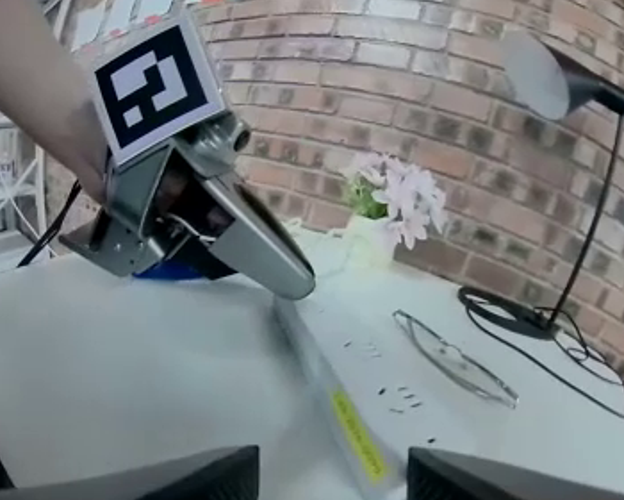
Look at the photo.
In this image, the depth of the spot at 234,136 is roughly 18.6 cm.
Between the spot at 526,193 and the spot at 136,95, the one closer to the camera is the spot at 136,95.
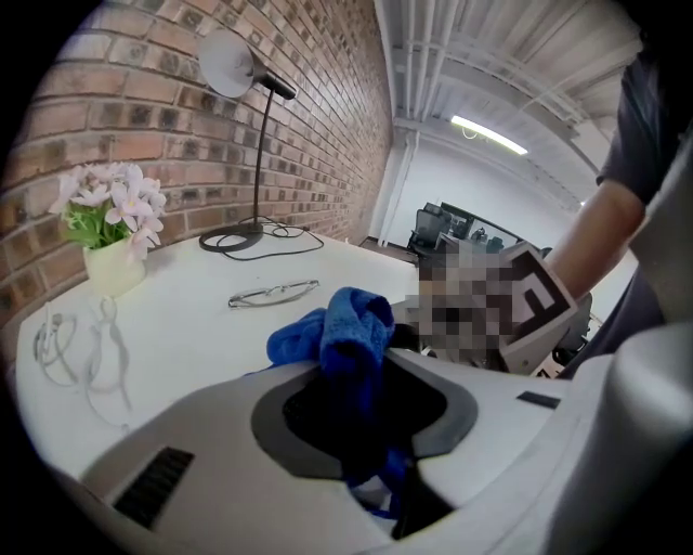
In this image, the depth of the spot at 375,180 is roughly 245.3 cm.
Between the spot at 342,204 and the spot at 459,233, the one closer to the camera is the spot at 342,204.
